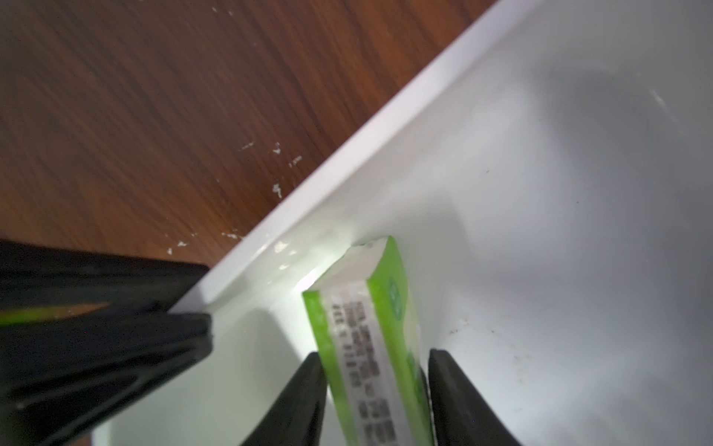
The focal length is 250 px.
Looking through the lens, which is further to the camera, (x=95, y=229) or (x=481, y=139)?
(x=95, y=229)

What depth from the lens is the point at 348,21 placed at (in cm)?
11.3

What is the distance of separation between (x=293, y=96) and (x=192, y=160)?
6.0 cm

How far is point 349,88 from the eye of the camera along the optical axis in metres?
0.12

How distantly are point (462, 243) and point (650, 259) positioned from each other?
0.09 metres

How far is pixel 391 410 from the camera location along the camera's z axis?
0.07 meters

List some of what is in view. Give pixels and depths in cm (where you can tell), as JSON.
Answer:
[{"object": "green-and-white soft tissue packet", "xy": [362, 309], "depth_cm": 7.1}, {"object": "white plastic round-cornered storage box", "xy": [347, 165]}]

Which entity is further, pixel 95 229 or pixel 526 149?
pixel 95 229

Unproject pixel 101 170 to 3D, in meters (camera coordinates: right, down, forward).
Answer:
(-0.137, -0.026, 0.131)

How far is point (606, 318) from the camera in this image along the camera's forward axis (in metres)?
0.12

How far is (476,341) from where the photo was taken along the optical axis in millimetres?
128

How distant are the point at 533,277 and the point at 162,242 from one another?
0.630 ft

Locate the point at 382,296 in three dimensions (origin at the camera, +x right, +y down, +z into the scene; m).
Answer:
(0.006, 0.019, 0.071)

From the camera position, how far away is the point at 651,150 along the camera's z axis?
10.8 centimetres

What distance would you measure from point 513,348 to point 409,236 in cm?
7.6

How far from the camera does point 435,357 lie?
88 millimetres

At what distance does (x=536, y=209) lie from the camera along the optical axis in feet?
0.38
